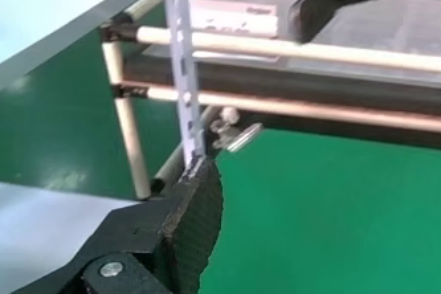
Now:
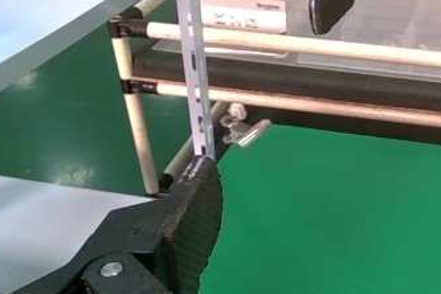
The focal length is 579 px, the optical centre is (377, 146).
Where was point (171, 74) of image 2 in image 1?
[162, 79]
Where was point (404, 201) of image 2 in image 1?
[394, 206]
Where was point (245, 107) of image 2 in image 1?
[237, 111]
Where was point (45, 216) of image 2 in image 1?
[35, 221]
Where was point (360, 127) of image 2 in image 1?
[352, 131]
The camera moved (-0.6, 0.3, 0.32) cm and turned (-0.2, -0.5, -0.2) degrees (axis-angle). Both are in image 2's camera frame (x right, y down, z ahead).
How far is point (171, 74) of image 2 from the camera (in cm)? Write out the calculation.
Match in image 1: (162, 79)
Lens distortion: small
Corrected for the turn = (162, 79) rotated by (0.2, 0.5, 0.2) degrees = (168, 76)
Parallax in x = 168 − 171 = -3 px, too small to triangulate
Depth by eye ≈ 106.0 cm
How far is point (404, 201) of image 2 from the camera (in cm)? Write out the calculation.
Match in image 1: (394, 206)
Lens distortion: small
Corrected for the turn = (394, 206) rotated by (0.2, 0.5, 0.2) degrees = (399, 204)
Parallax in x = 399 − 404 = -5 px, too small to triangulate
Depth by eye ≈ 72.5 cm
